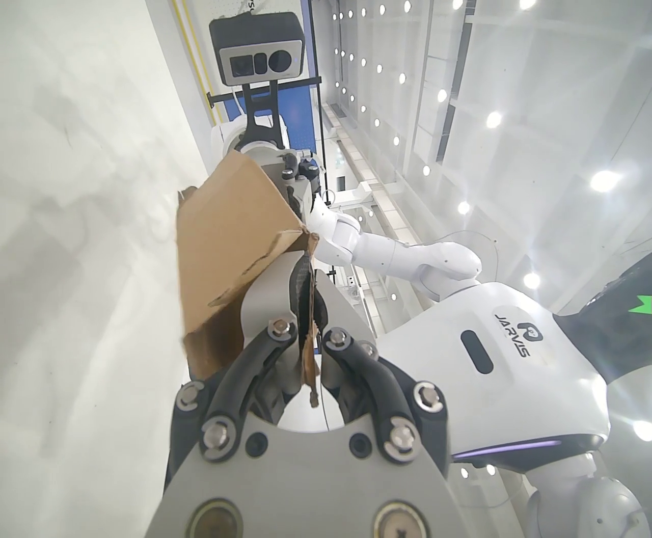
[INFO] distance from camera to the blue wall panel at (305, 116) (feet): 8.6
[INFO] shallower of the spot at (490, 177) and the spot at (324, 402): spot at (324, 402)
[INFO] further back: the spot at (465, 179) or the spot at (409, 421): spot at (465, 179)
